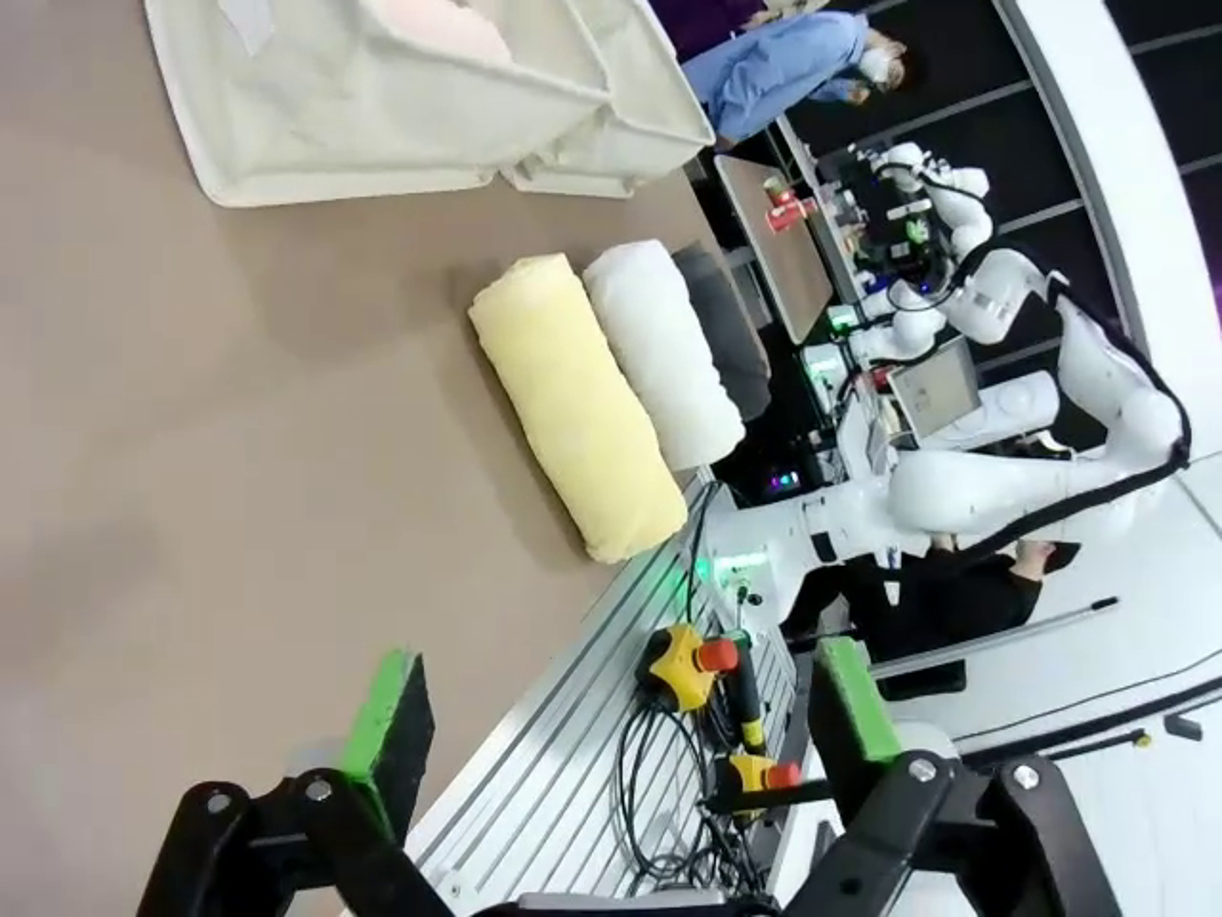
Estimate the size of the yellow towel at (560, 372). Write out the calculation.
Actual size ~ 20.6 cm
Endpoints: (510, 272), (648, 548)
Apparent size = sqrt((648 - 510)**2 + (548 - 272)**2) = 309 px
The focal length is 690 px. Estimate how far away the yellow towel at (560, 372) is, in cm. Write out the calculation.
Depth = focal length * actual size / apparent size = 690 * 20.6 / 309 = 46.0 cm
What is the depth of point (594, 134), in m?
0.527
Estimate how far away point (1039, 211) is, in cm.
354.7
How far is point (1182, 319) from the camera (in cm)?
294.4
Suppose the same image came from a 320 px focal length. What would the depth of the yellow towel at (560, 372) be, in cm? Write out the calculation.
Depth = focal length * actual size / apparent size = 320 * 20.6 / 309 = 21.3 cm
